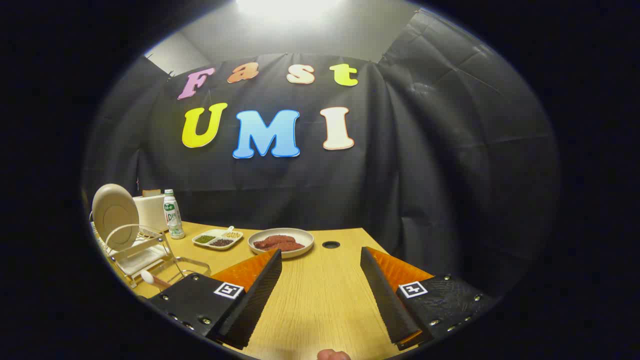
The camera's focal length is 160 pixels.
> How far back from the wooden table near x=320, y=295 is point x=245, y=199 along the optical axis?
19.8 in.
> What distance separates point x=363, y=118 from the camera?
31.8 in.
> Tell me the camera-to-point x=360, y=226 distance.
31.0 in.
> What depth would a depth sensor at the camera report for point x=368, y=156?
31.5 in.
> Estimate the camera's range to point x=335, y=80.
32.6 in.
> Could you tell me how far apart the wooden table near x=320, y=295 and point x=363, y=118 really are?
35.3 in.
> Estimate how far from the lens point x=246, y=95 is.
28.5 in.
